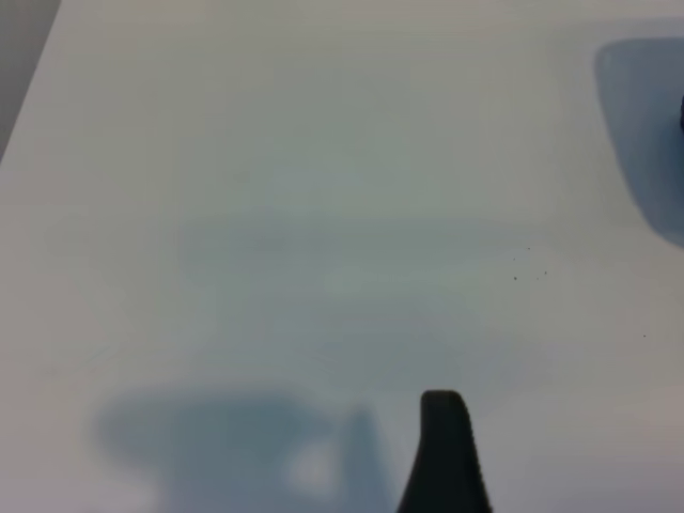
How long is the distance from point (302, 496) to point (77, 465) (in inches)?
6.09

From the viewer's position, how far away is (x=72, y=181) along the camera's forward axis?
50.5cm

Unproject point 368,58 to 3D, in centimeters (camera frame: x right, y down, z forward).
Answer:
(2.0, -19.4, 58.2)

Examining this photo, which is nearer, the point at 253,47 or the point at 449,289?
the point at 449,289

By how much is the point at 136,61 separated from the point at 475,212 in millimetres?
387

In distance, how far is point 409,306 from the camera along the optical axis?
0.432 metres

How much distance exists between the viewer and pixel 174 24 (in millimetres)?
616

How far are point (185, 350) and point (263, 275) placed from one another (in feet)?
0.272

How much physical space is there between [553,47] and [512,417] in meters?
0.396

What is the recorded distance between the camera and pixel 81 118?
0.545 meters

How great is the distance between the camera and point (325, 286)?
443mm

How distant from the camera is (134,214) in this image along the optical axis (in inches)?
19.06

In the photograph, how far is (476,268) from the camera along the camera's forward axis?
44.8cm

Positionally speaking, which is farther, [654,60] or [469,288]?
[654,60]

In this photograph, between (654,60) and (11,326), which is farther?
(654,60)

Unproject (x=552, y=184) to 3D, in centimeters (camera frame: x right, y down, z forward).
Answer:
(18.0, -5.1, 49.1)

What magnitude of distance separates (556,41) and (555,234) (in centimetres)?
24.8

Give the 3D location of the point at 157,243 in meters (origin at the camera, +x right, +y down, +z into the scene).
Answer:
(-0.162, 0.001, 0.468)

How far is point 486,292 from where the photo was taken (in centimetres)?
43.7

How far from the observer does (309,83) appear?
1.852 ft

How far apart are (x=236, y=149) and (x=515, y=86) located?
0.284m
